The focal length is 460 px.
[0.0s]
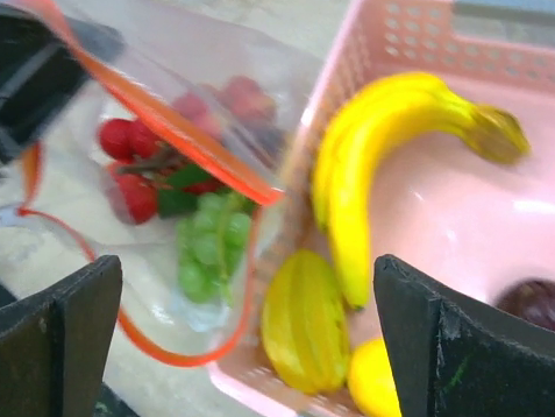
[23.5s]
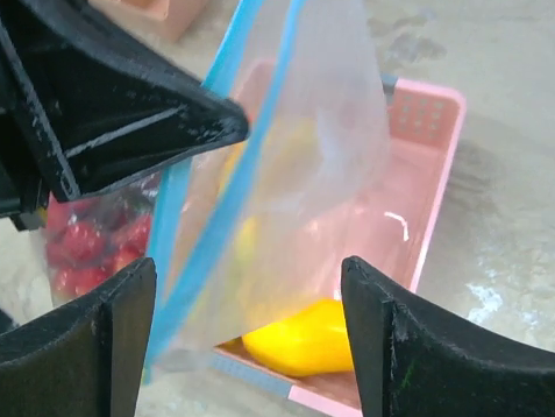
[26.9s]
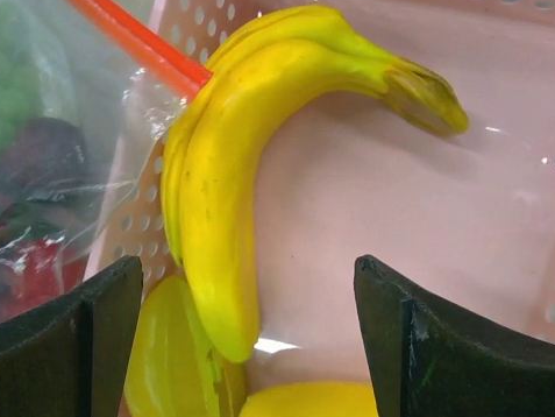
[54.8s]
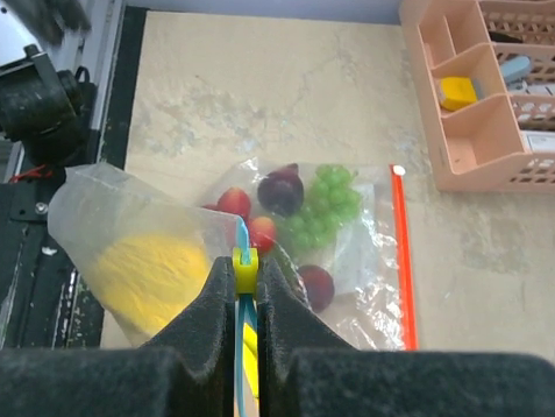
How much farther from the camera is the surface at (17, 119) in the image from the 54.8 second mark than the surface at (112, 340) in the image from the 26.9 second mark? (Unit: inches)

11.6 in

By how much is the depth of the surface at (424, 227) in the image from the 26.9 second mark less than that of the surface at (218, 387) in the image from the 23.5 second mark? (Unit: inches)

7.1 in

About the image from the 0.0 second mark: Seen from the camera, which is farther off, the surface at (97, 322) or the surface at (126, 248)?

the surface at (126, 248)

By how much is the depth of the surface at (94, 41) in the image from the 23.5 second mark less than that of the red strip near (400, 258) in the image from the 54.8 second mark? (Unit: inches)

15.1 in

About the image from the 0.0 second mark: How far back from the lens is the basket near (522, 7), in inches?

11.5 in

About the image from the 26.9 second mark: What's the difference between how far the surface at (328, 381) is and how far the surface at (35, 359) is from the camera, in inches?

7.2 in

